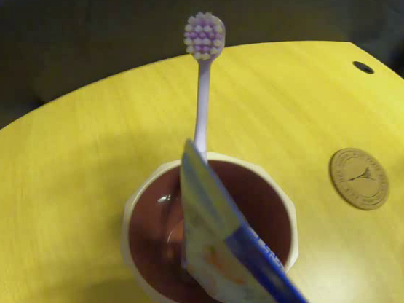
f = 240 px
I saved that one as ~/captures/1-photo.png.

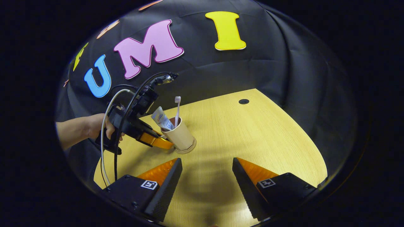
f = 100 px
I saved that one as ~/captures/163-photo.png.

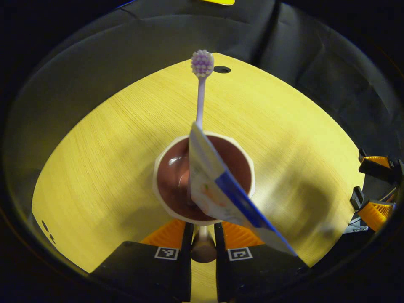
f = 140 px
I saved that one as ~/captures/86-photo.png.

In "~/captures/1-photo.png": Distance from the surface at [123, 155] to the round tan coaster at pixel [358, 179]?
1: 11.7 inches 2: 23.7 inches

1: 11.7 inches

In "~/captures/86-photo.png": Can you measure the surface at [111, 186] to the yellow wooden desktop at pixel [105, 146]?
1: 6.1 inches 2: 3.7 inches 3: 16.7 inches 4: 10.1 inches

2: 3.7 inches

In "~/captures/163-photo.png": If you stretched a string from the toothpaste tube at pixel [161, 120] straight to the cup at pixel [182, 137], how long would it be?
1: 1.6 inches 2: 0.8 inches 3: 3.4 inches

3: 3.4 inches

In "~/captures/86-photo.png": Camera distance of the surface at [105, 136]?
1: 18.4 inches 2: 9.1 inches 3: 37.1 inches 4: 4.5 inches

2: 9.1 inches

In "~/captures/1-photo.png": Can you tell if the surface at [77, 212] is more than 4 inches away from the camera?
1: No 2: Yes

2: Yes

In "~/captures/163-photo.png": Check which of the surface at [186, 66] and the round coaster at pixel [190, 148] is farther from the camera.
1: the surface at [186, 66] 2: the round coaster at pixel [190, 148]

1: the surface at [186, 66]

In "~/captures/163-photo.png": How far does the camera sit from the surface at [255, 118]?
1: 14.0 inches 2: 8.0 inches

1: 14.0 inches

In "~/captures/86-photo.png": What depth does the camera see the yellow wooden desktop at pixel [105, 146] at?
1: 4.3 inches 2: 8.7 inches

2: 8.7 inches

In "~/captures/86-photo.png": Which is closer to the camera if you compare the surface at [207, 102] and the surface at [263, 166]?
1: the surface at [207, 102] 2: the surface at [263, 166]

2: the surface at [263, 166]

